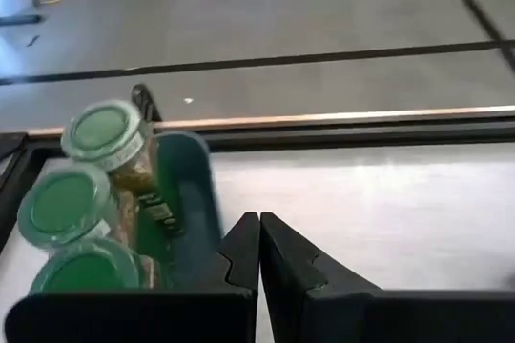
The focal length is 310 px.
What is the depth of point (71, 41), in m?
2.246
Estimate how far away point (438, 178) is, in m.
0.248
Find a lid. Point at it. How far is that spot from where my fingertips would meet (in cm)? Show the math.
Where the fingertips would meet: pixel (261, 228), depth ~ 11.0 cm
Lid: pixel (93, 265), depth ~ 12.4 cm
Forward = object depth - fingertip depth = 12.4 - 11.0 = 1.4 cm
Right of the fingertips ~ -6.6 cm
Down from the fingertips ~ 1.8 cm
Distance = sqrt(forward**2 + right**2 + down**2) = sqrt(1.4**2 + (-6.6)**2 + 1.8**2) = 7.0 cm
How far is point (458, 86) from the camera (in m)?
1.486
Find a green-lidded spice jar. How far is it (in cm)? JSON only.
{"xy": [109, 139], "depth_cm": 16.5}
